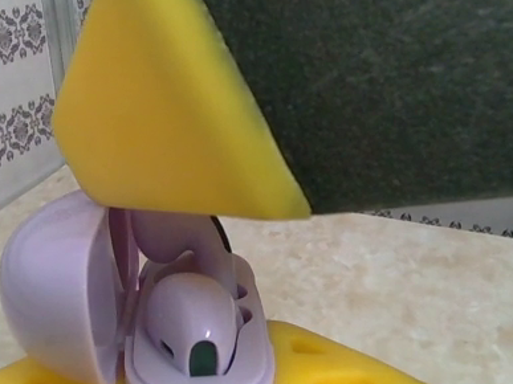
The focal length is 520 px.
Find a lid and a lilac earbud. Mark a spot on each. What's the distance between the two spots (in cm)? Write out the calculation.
Lid: at (68, 266), depth: about 6.4 cm
Lilac earbud: at (192, 317), depth: about 6.7 cm
Offset across the image: about 1.7 cm
Depth offset = 6.7 - 6.4 = 0.3 cm
Straight-line distance = sqrt(offset across the image^2 + depth offset^2) = sqrt(1.7^2 + 0.3^2) = 1.7 cm
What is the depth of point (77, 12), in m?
0.765
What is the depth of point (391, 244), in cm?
57.3
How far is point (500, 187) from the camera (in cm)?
4.6
